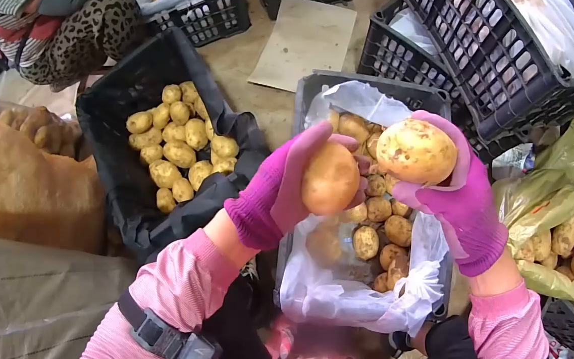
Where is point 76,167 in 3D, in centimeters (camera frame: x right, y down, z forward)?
(-55.2, -5.6, 67.9)

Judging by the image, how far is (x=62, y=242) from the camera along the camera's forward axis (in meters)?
0.583

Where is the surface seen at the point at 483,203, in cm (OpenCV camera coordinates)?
(17.3, 1.6, 23.5)

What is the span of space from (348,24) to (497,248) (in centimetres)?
96.9

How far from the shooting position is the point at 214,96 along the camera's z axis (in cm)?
64.7

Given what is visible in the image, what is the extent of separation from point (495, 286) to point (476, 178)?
11.1cm

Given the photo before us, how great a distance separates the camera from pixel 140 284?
0.926 ft

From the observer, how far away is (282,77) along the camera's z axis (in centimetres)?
96.2

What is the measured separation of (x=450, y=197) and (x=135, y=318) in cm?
31.8

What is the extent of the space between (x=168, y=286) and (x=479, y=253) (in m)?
0.296

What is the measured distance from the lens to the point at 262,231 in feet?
0.985

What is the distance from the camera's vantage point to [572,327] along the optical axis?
0.483 meters

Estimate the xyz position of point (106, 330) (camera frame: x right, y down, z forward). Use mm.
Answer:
(-188, 141, 248)

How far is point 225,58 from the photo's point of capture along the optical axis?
101.2 centimetres

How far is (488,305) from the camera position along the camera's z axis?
0.803 feet

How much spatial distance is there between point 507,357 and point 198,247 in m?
0.344

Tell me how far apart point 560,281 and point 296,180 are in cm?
56.9

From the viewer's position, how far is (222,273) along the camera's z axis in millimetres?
297
